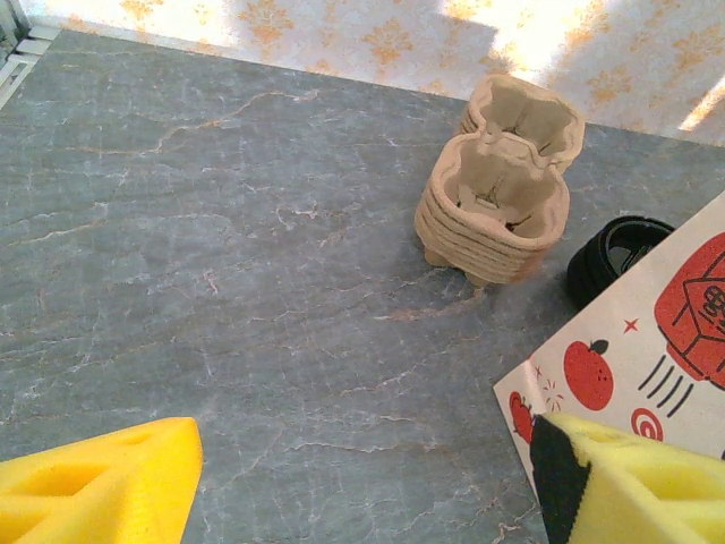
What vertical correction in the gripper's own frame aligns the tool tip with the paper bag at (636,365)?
Down: 5.6 centimeters
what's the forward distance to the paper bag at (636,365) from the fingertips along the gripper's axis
9.9 centimeters
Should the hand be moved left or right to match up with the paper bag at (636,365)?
Right
